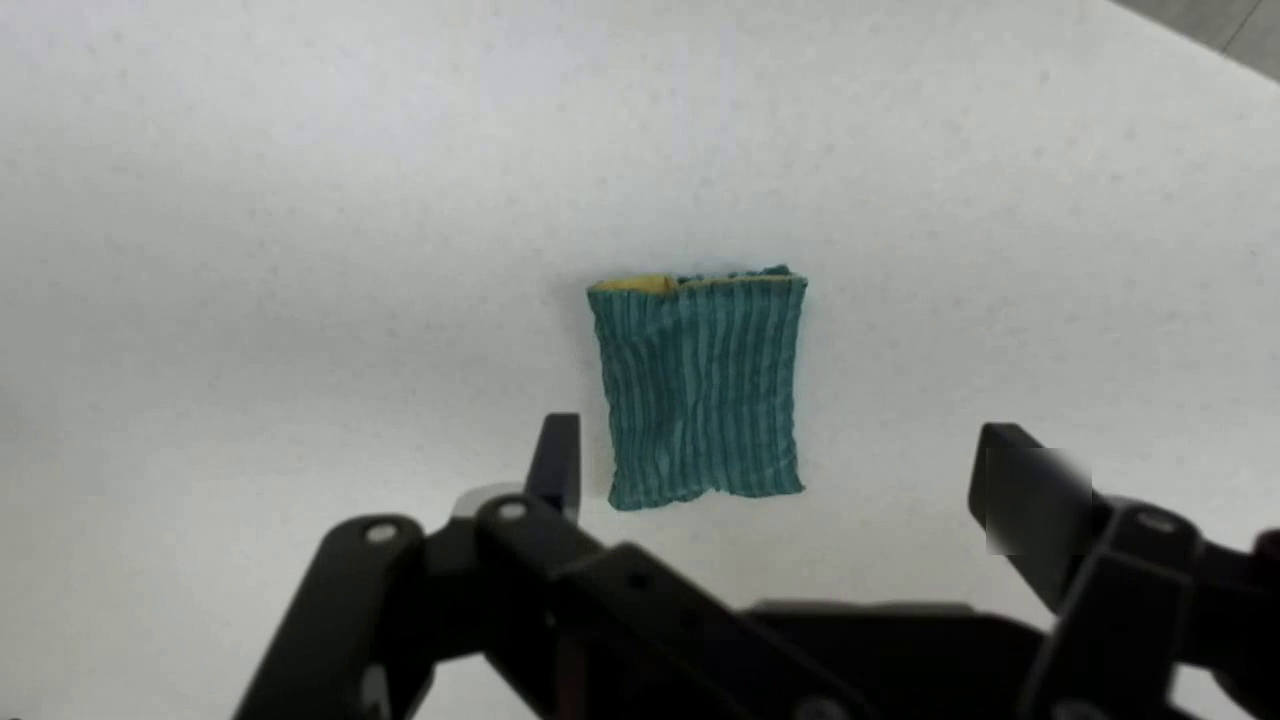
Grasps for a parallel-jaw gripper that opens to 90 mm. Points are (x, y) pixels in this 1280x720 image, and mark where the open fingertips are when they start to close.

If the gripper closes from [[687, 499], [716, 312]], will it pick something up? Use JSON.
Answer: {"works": false, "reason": "finger_hits_object"}

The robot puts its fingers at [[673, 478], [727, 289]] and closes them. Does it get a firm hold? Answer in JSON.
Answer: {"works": false, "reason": "too_narrow"}

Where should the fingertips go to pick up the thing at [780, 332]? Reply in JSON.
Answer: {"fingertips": [[591, 391], [810, 388]]}

